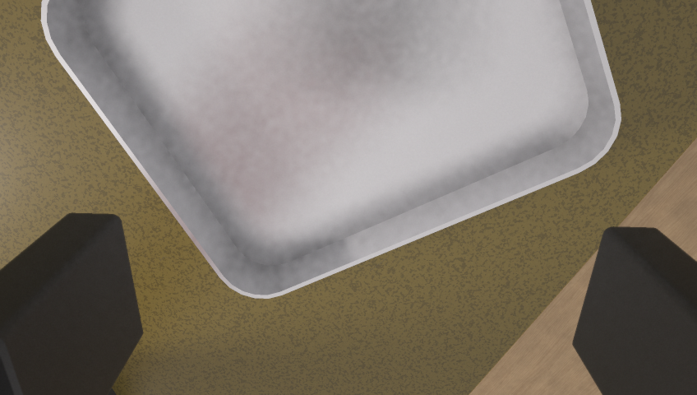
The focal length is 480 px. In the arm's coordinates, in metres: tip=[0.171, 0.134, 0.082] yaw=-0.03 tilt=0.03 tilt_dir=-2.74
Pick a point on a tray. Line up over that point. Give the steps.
Tray: at (338, 116)
Where the gripper would land: (365, 91)
Gap right in the image ~ -0.012 m
Gap up in the image ~ -0.011 m
Image right, in the arm's axes = (cos(yaw), sin(yaw)) = (cos(-0.03), sin(-0.03)) = (1.000, -0.030)
Image up, in the arm's axes = (-sin(yaw), cos(yaw)) = (0.030, 1.000)
Move = gap right * image right + gap up * image up = -0.012 * (1.000, -0.030) + (-0.011) * (0.030, 1.000) = (-0.012, -0.011) m
Goal = tip + move = (0.171, 0.134) + (-0.012, -0.011) = (0.159, 0.123) m
Length of the move = sqrt((-0.012)**2 + (-0.011)**2) = 0.016 m
Lined up before the move (within 0.02 m)? 0.016 < 0.02, so yes
